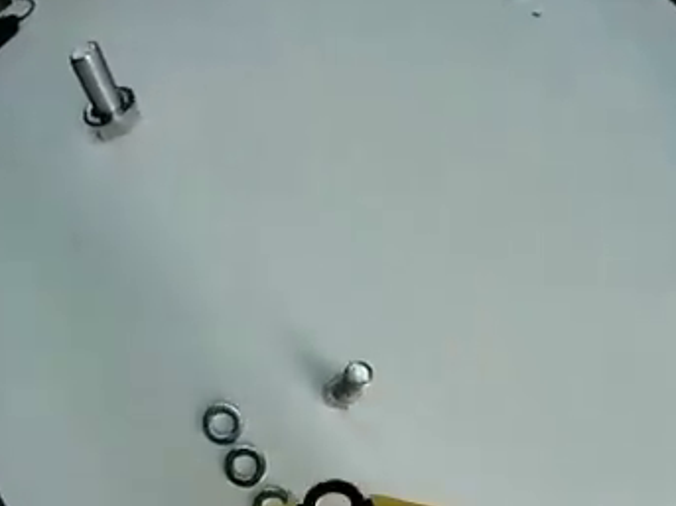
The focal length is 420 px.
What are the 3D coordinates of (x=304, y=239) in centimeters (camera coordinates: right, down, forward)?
(-1.7, -0.7, 21.9)

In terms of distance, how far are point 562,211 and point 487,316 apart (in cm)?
9.8

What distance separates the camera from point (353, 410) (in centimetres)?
18.4

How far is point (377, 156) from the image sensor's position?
0.246 metres

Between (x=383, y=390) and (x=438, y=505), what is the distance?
2.49 inches

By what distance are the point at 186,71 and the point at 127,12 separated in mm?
139

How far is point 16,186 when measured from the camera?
224 mm

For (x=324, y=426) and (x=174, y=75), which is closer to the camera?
(x=324, y=426)

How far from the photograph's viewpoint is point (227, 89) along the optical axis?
264 millimetres

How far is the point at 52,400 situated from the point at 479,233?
0.830 feet

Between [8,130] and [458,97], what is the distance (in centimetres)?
34.5

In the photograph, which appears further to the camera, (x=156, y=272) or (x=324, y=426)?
(x=156, y=272)

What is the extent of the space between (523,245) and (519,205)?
28 mm

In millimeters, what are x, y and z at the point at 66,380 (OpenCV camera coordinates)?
(-142, 62, 175)

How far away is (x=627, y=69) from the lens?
1.139 ft

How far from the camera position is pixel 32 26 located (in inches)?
12.41

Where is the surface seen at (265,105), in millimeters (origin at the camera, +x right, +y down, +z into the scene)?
(-46, -98, 259)

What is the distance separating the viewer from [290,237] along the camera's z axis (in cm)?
21.9

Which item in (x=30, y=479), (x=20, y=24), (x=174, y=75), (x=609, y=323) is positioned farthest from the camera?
(x=20, y=24)

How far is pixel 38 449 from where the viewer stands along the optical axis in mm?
158

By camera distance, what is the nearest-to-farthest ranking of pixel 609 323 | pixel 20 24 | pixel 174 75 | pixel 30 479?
pixel 30 479 → pixel 609 323 → pixel 174 75 → pixel 20 24

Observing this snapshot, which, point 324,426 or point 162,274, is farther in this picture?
point 162,274

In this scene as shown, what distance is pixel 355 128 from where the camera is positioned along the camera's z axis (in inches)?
10.02
